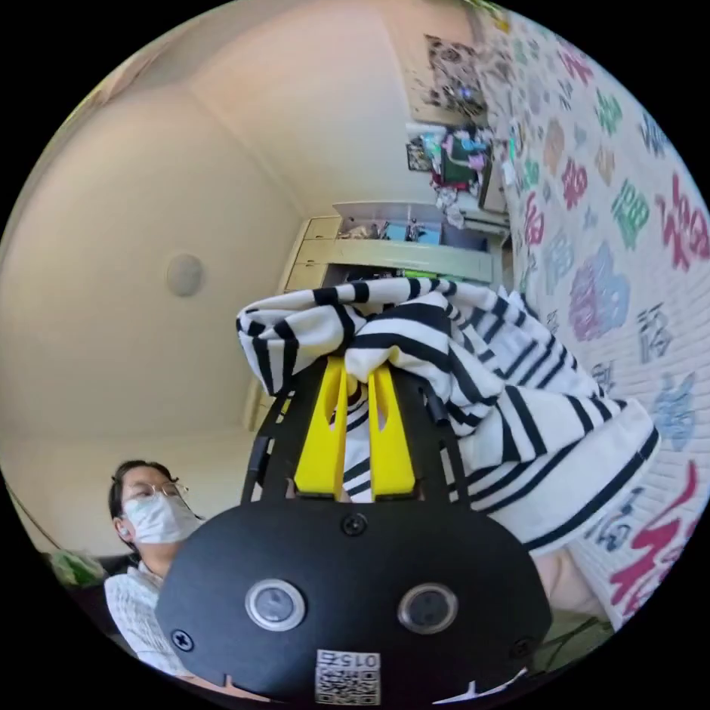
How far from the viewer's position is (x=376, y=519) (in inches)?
1.72

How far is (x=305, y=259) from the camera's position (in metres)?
2.810

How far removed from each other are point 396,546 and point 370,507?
0.012m

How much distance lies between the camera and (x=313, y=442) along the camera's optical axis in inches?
2.80

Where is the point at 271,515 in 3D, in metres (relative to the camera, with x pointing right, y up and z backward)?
(-0.022, -0.041, -0.044)

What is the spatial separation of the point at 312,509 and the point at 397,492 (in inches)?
1.05

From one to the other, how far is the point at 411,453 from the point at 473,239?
331.1cm

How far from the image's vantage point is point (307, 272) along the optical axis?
2762mm

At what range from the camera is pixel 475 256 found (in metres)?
2.276

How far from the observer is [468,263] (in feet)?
7.550

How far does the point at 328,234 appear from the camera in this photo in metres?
2.769

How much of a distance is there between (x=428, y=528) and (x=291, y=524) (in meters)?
0.035

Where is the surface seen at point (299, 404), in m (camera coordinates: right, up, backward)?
(-0.023, -0.021, -0.086)

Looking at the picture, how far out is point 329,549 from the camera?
0.037 metres

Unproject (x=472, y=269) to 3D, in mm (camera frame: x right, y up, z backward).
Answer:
(1439, 1066, -2281)

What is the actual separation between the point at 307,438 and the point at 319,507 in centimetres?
2.8

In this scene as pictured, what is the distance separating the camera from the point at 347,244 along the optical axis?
277.6 centimetres
